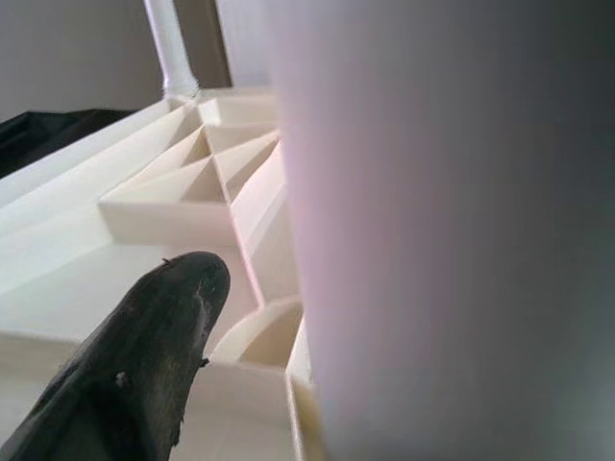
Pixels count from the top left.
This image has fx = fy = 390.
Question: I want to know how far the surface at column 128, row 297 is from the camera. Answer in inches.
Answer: 2.8 inches.

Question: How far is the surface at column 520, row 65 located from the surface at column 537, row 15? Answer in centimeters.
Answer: 1.0 centimeters.

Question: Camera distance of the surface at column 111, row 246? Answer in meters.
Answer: 0.246 meters.

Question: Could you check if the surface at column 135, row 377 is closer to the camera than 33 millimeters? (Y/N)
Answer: N.

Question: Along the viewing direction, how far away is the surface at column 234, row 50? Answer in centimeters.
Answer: 54.1 centimeters.

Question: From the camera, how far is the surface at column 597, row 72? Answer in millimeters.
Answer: 80 millimeters.

